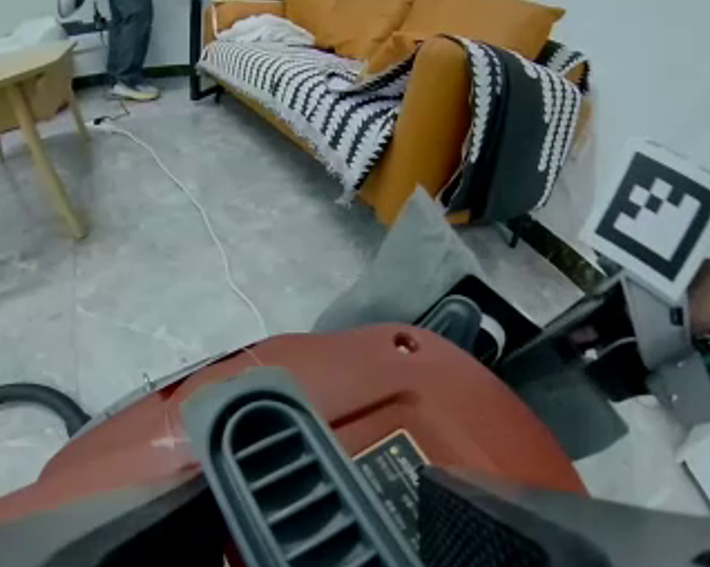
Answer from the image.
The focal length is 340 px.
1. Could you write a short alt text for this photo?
A wrist-camera view over a rounded red object on a grey floor, with an orange sofa draped in a patterned throw behind it.
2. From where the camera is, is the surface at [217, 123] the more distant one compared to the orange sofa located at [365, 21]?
yes
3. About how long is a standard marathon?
About 42.2 kilometres
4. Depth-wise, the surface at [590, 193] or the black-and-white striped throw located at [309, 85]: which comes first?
the black-and-white striped throw located at [309, 85]
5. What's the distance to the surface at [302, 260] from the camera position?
87 centimeters
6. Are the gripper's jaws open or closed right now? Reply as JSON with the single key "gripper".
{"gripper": "open"}
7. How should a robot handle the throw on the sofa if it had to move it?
Pinch a loose fold gently and lift it slowly so the fringe doesn't snag.
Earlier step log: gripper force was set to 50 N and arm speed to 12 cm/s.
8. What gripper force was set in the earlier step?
50 N
